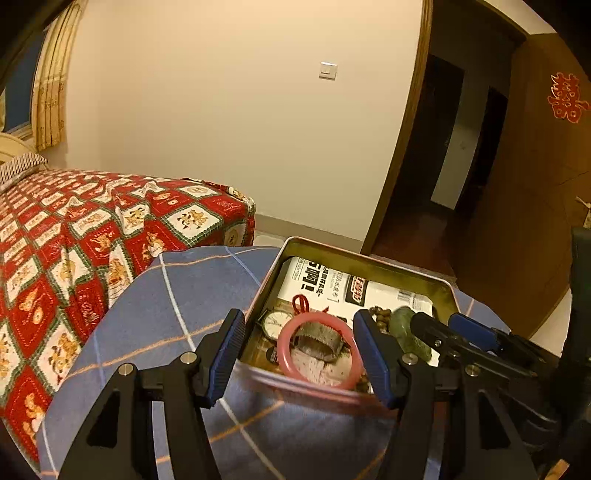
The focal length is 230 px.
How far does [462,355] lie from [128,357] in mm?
239

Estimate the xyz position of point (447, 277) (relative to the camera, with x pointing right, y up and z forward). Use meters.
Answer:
(1.123, -0.169, 1.432)

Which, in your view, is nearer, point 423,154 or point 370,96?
point 370,96

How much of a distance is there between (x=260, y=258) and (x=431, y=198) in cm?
307.0

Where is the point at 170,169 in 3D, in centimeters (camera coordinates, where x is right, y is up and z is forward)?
(-90.2, 60.2, 134.9)

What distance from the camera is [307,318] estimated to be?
18.9cm

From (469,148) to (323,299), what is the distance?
125.76 inches

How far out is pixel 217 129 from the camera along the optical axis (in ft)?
3.789

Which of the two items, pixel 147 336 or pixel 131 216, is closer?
pixel 147 336

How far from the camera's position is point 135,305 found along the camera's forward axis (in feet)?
0.573

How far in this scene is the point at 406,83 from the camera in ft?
2.721

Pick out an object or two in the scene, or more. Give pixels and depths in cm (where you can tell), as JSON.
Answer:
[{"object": "blue cloth", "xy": [177, 295], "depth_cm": 20.0}, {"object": "pink bangle", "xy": [318, 349]}, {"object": "metal tin", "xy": [363, 259], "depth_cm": 23.7}, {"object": "red cord", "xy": [300, 304]}, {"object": "red patterned cover", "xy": [92, 229]}, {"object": "watch", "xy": [277, 323], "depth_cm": 19.2}]

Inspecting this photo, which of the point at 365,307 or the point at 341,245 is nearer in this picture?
the point at 365,307

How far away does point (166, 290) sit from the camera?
199 millimetres

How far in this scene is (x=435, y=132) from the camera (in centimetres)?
211.3

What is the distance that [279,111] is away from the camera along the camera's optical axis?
1.057 metres

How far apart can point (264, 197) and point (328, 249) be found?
1206 mm

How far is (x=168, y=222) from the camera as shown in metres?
0.319
